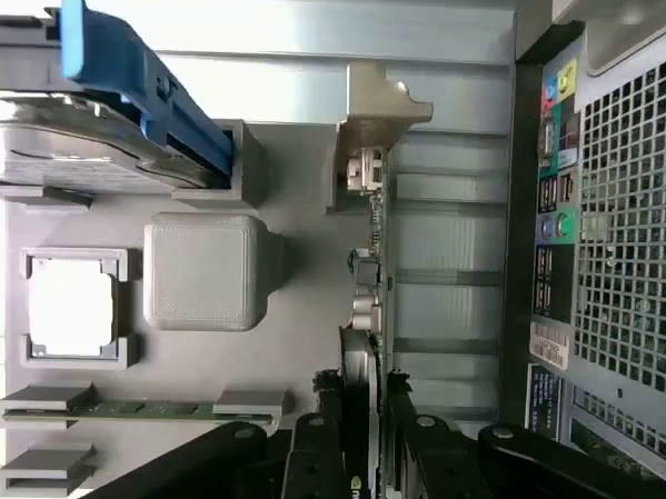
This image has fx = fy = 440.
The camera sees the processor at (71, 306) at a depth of 22.2 cm.
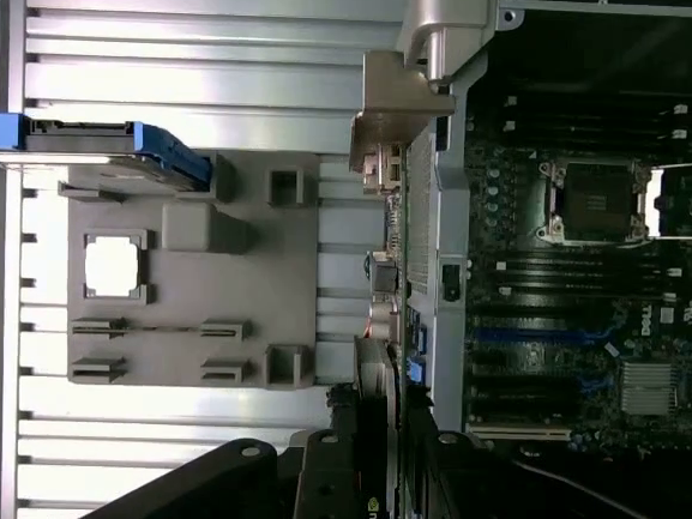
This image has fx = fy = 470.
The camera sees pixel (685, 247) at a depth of 40.2 cm.
